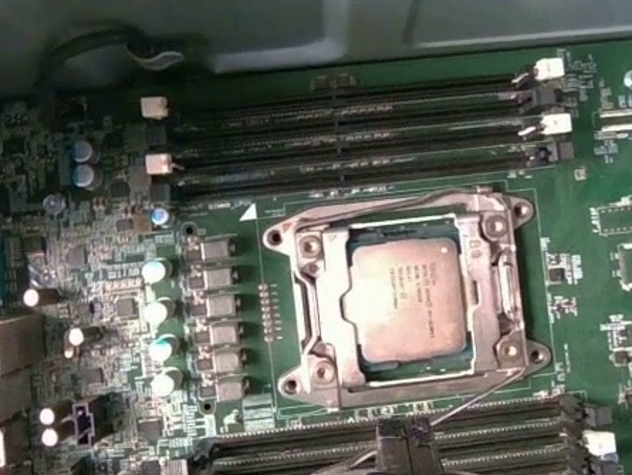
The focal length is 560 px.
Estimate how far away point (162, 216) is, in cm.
20.4
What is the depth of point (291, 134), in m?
0.21
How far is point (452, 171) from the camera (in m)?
0.21
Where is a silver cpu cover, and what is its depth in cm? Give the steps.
Location: (497, 286)
Endpoints: (296, 311), (519, 287)
Size in the image = √((519 − 296)² + (311 − 287)²) = 224 px
Physical size ≈ 8.3 cm
Distance from the camera = focal length × physical size / size in the image = 560 × 8.3 / 224 = 20.8 cm
